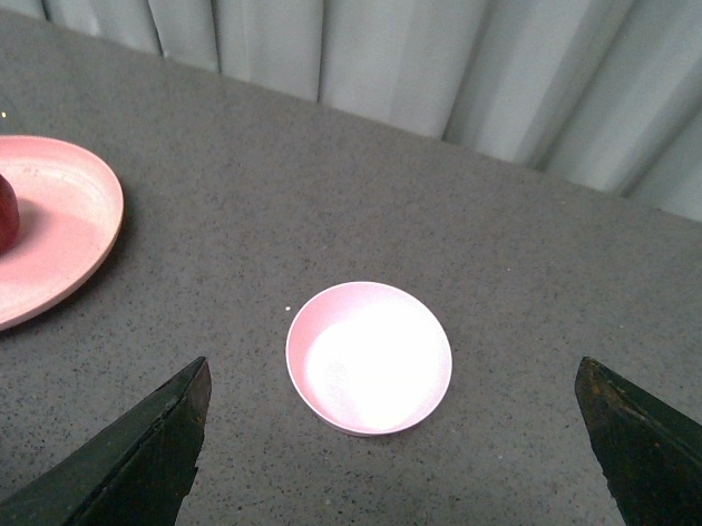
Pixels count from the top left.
The surface at 602,411 vs the surface at 544,252: is the first one farther from the camera?
No
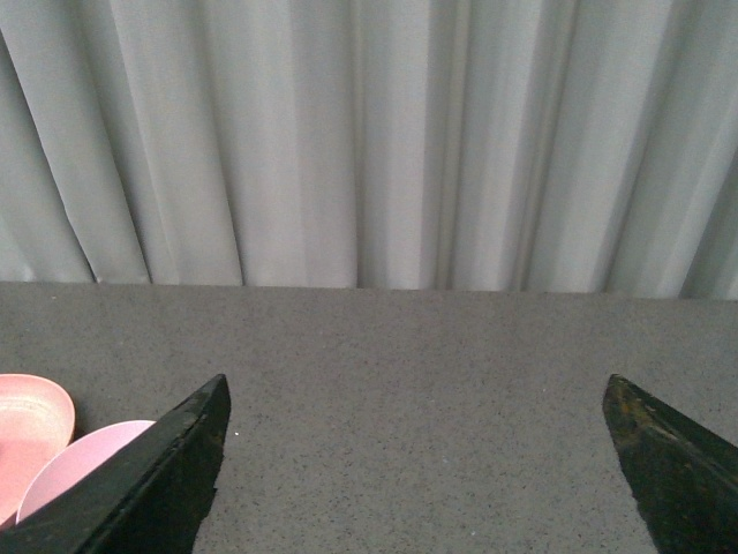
The surface at 663,473 vs the surface at 70,62: is the first one farther from the camera?
No
